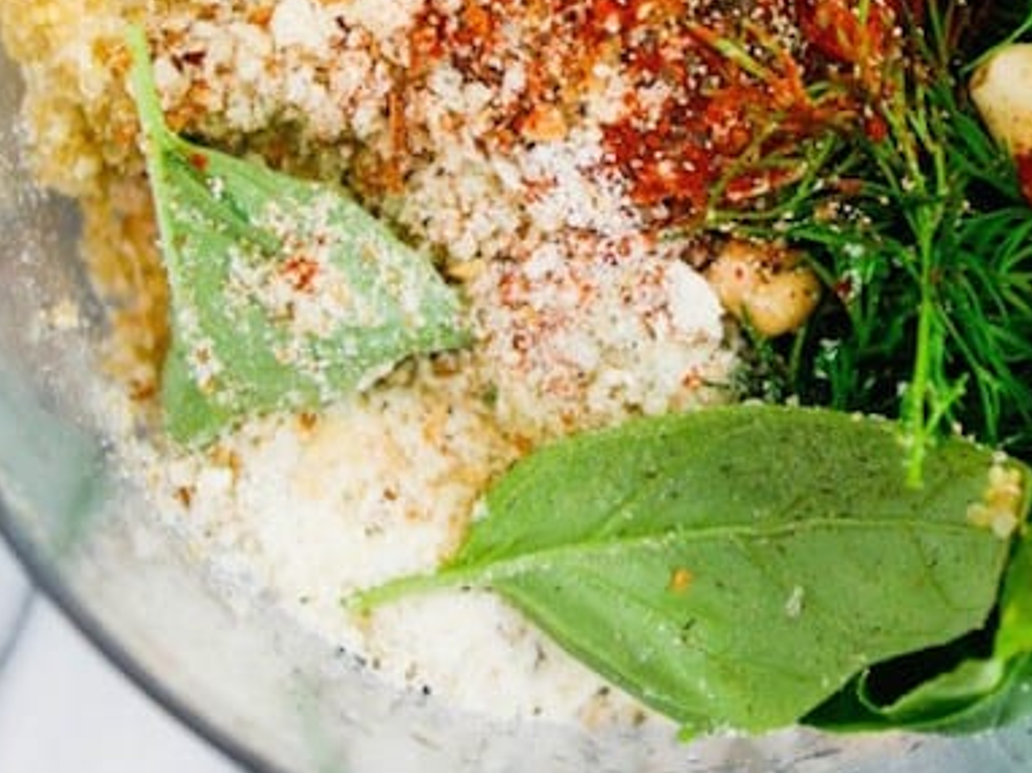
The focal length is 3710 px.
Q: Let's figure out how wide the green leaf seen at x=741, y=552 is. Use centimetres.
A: Around 3.2 centimeters, I'd say.
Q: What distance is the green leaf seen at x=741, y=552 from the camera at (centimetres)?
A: That's 37.0 centimeters.
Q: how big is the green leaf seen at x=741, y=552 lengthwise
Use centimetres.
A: It's 6.5 centimeters long.
